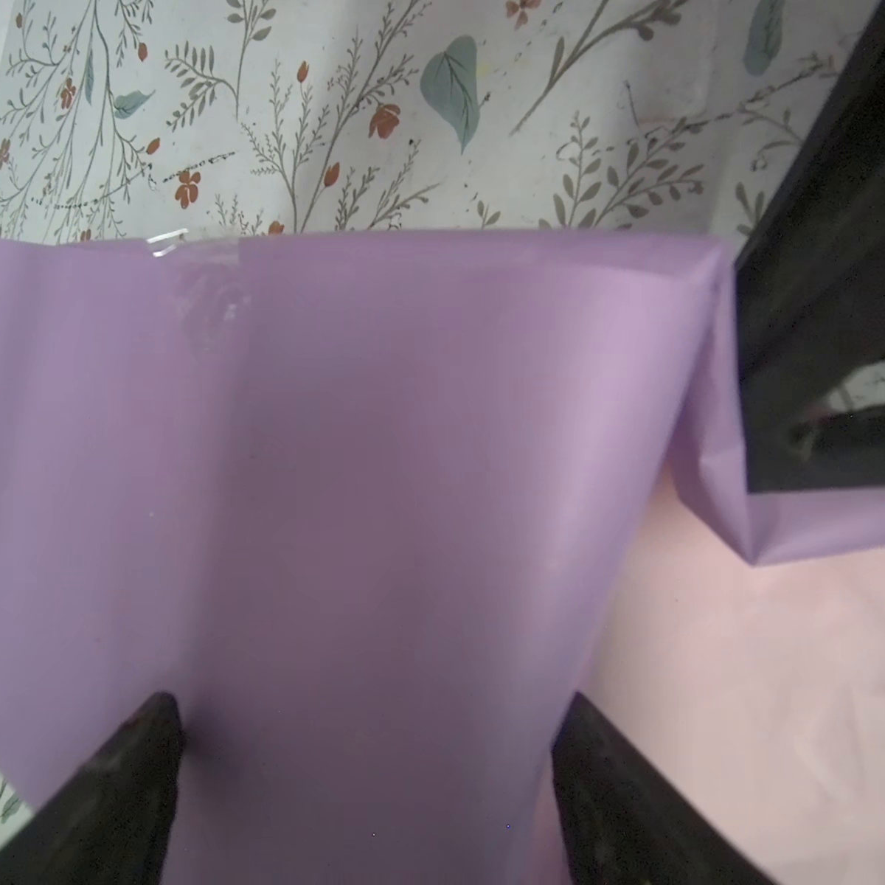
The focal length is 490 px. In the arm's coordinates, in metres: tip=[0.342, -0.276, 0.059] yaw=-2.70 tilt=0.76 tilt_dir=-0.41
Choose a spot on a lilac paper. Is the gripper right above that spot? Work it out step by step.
Lilac paper: at (269, 477)
Spot straight below the gripper: (369, 723)
Gap right in the picture ≈ -0.008 m
Gap up in the picture ≈ 0.044 m
Picture right, in the arm's axes = (cos(yaw), sin(yaw)) = (cos(-2.70), sin(-2.70)) = (-0.904, -0.427)
Picture up, in the arm's axes = (-sin(yaw), cos(yaw)) = (0.427, -0.904)
Move = gap right * picture right + gap up * picture up = -0.008 * (-0.904, -0.427) + 0.044 * (0.427, -0.904) = (0.026, -0.036) m
Goal = tip + move = (0.342, -0.276) + (0.026, -0.036) = (0.368, -0.312) m
Length of the move = sqrt(0.026^2 + (-0.036)^2) = 0.044 m
Lined up (within 0.02 m)? 0.044 >= 0.02, so no
